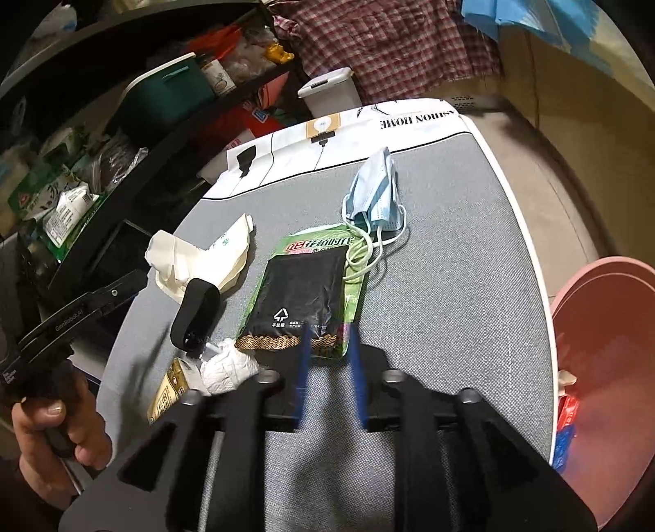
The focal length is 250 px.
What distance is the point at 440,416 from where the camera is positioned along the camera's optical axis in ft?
0.205

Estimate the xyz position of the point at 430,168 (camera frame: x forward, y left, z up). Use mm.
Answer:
(212, -98, 95)

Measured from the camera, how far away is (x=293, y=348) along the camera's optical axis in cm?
9.8

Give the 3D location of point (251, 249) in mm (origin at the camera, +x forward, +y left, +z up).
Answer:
(261, 81, 21)

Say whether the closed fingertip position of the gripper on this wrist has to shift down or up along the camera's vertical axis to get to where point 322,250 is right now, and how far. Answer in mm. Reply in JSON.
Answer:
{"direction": "up", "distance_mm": 51}

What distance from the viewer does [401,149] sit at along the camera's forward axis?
25.6cm

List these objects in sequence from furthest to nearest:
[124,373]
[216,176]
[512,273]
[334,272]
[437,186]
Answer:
1. [216,176]
2. [124,373]
3. [437,186]
4. [334,272]
5. [512,273]

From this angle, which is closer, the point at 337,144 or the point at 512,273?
the point at 512,273

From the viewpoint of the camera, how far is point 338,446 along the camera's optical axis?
11.4cm

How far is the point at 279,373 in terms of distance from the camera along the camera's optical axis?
81mm

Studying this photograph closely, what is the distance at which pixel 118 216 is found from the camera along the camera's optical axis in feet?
0.958

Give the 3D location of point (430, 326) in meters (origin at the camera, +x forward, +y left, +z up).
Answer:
(0.133, -0.059, -0.033)

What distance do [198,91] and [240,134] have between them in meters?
0.202

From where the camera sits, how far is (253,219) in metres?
0.299

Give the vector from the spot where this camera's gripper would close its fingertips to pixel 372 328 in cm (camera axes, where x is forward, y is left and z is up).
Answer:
(2.1, -2.7, 0.0)

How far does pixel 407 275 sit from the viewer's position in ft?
0.525

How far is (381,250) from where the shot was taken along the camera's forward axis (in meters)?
0.174

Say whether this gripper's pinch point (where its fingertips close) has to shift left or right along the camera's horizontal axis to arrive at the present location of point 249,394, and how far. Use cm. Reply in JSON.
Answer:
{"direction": "left", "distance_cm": 2.5}

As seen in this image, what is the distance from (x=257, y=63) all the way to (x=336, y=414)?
3.604 feet

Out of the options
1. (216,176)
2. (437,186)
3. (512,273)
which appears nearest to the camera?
(512,273)

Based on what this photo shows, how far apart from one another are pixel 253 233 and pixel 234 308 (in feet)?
0.327

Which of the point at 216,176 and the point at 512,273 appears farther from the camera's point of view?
the point at 216,176

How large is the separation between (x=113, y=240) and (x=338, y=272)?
1.644 ft

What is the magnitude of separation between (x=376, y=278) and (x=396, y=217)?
0.048 m

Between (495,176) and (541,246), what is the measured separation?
0.417m

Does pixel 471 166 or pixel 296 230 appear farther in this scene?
pixel 296 230

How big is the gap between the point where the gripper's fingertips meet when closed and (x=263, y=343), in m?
0.045
